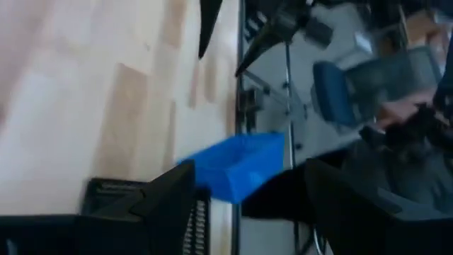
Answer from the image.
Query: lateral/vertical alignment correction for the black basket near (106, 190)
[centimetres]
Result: Left: 14.1 cm and down: 8.8 cm.
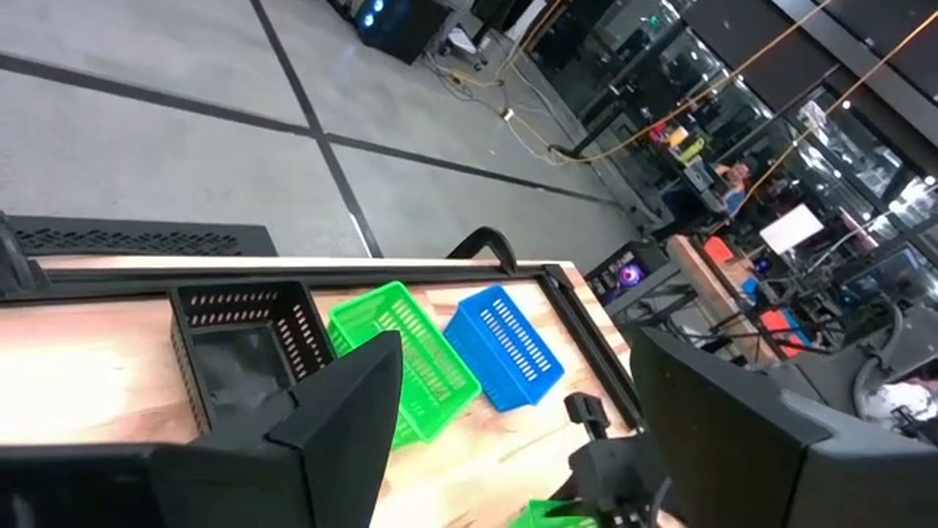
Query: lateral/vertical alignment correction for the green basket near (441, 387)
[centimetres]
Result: Left: 4.6 cm and down: 24.3 cm.
